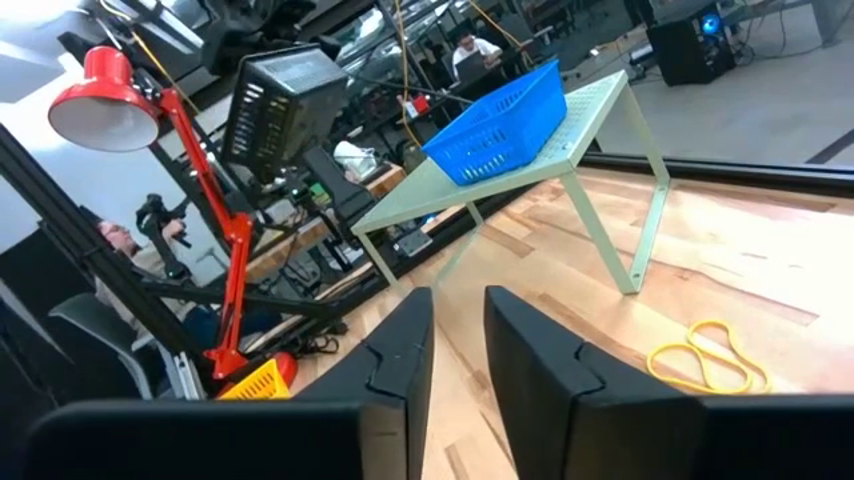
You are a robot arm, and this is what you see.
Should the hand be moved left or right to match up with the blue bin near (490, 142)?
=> In the photo, the blue bin near (490, 142) is found to the right of the gripper.
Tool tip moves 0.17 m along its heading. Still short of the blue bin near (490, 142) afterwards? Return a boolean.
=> True
